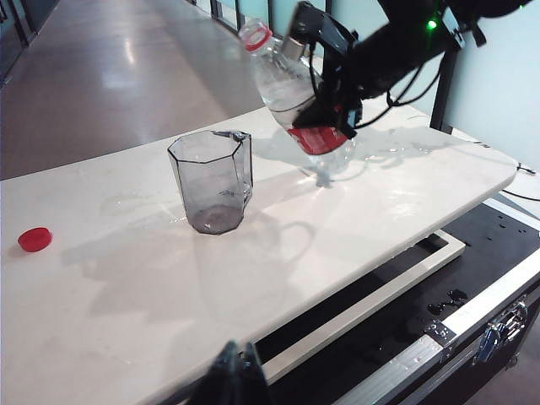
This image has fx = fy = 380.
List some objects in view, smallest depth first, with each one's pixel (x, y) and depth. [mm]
1. clear plastic pitcher: [212, 170]; 396 mm
2. red bottle cap: [34, 240]; 444 mm

